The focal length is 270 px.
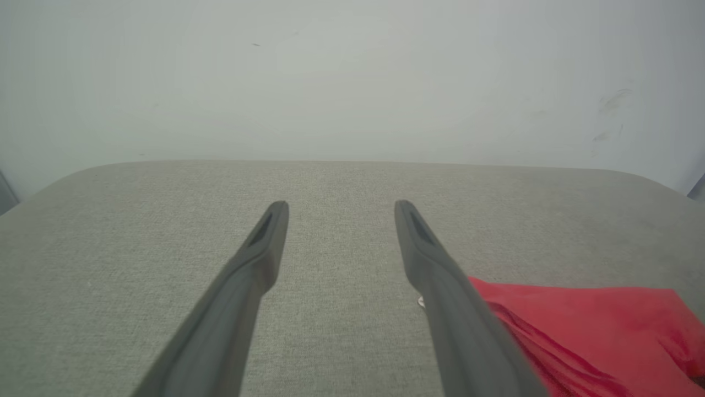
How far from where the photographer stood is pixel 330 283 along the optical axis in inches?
9.01

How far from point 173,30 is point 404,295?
583 millimetres

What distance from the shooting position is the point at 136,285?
21.3 centimetres

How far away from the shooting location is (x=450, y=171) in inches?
17.42

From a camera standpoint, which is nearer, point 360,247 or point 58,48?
point 360,247

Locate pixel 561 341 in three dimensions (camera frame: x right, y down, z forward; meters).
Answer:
(0.166, 0.122, 0.204)

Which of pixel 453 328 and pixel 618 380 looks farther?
pixel 618 380

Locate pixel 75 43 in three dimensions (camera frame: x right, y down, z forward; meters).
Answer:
(-0.509, -0.266, 0.463)

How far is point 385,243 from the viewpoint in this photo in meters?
0.274

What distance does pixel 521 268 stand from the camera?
0.258 m

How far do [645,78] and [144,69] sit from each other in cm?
112.2

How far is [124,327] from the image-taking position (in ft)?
0.606

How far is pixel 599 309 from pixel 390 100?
48.3 cm

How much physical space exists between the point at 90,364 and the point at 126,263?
89 millimetres

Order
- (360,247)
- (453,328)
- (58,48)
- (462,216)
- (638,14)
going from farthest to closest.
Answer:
(638,14)
(58,48)
(462,216)
(360,247)
(453,328)

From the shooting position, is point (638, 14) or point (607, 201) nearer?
point (607, 201)

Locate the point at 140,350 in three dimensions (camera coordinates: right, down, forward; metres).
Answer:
(-0.142, 0.110, 0.172)

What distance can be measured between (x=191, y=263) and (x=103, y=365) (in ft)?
0.297

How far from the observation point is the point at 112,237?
0.258 m

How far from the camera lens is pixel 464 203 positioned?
35.1 cm

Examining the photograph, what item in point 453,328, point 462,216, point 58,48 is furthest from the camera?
point 58,48

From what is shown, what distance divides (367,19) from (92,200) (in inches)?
20.22

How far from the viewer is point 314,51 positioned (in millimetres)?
518
